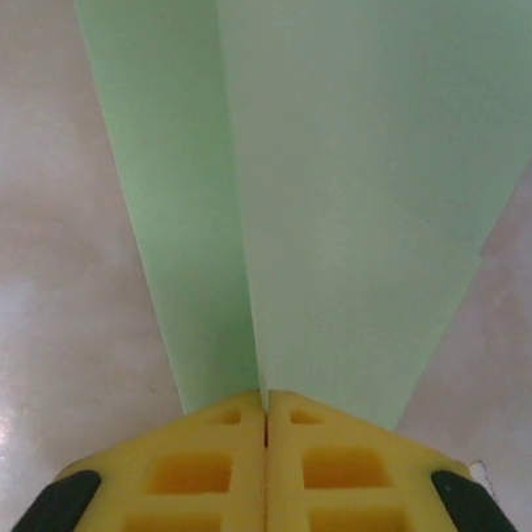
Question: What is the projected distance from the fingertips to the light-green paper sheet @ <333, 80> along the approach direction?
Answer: 4 centimeters

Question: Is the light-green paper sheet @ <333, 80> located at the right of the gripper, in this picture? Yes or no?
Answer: yes

